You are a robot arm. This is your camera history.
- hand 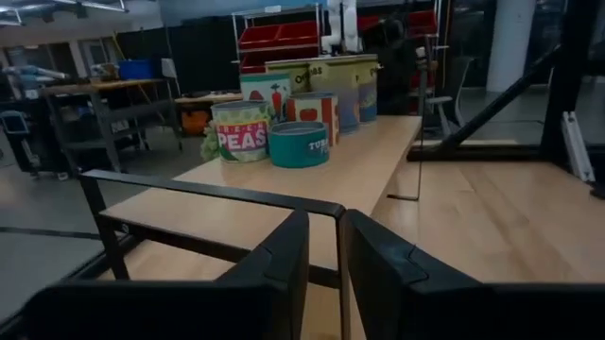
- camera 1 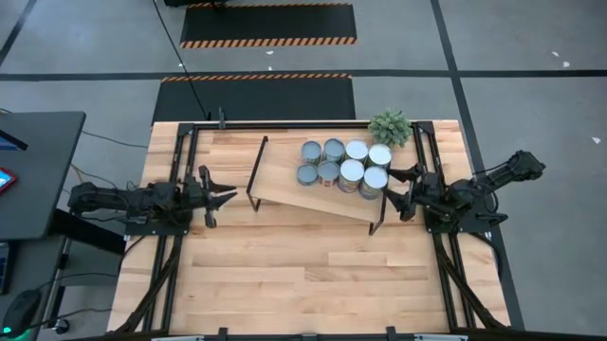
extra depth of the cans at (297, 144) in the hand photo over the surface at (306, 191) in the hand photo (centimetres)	5.1
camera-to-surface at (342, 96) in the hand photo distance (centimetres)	39.0
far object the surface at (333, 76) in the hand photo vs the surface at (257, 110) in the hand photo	surface at (333, 76) in the hand photo
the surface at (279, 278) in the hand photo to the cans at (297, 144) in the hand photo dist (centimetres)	23.7
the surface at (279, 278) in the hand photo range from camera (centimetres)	5.9
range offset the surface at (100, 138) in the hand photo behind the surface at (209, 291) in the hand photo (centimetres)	328.4
